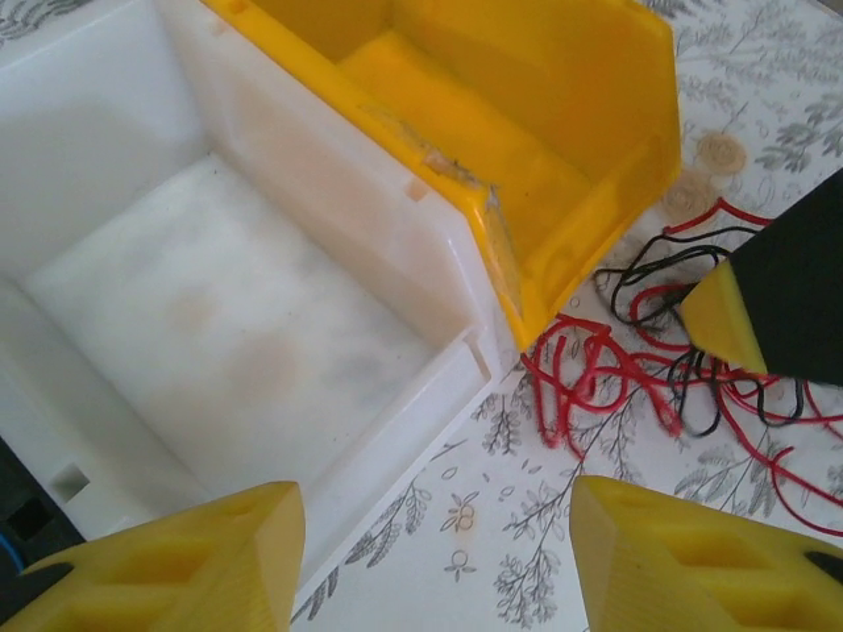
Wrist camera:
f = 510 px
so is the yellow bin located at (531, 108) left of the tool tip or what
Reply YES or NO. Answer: NO.
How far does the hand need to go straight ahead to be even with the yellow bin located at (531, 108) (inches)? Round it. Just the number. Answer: 8
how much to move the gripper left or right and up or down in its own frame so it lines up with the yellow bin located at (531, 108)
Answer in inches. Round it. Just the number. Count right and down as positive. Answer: (2, -2)
